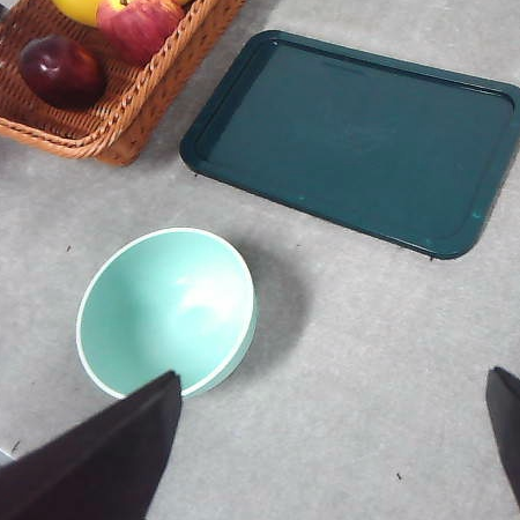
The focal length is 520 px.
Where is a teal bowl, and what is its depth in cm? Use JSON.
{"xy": [169, 310], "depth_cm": 39.9}
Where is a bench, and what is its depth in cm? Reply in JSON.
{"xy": [417, 390], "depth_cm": 34.7}
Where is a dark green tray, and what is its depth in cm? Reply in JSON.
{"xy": [359, 136], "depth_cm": 43.6}
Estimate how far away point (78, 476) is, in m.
0.082
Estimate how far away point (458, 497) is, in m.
0.317
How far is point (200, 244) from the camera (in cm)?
36.7
